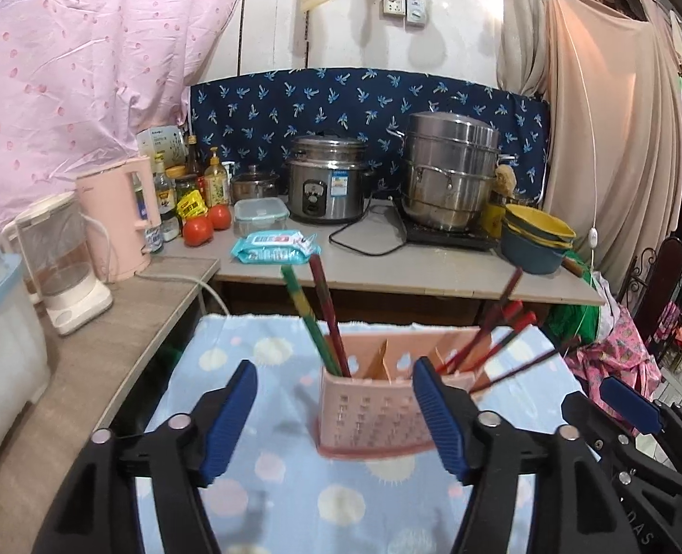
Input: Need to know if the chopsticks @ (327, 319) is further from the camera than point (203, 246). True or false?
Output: false
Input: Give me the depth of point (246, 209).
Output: approx. 0.781 m
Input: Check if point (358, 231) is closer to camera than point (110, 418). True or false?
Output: false
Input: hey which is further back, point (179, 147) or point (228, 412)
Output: point (179, 147)
